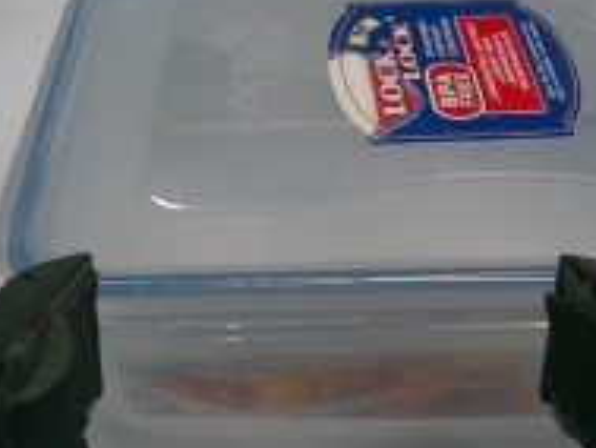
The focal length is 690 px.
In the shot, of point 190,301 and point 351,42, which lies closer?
point 190,301

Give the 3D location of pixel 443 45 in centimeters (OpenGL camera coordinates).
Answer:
(3.5, 4.3, -17.2)

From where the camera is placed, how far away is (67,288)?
3.40 inches

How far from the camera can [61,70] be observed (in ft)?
0.549

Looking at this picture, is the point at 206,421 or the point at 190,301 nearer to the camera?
the point at 190,301

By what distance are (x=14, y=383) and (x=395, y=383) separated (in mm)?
111

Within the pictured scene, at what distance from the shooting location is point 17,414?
0.068 metres

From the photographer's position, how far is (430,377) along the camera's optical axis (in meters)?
0.162

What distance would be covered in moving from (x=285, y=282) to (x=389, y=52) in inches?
2.86

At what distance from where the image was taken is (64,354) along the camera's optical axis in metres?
0.081

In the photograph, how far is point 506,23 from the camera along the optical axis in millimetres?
177

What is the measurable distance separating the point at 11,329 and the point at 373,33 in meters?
0.128

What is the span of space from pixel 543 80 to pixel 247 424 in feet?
0.373

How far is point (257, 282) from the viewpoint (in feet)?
0.423

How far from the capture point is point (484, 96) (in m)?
0.162

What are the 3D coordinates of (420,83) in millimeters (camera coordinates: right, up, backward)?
(29, 33, -165)

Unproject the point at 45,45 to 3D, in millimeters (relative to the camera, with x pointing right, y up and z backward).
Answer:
(-107, 75, -289)

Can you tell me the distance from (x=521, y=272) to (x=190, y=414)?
0.320ft

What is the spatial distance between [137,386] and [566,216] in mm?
104

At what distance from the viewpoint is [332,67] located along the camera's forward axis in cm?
16.9
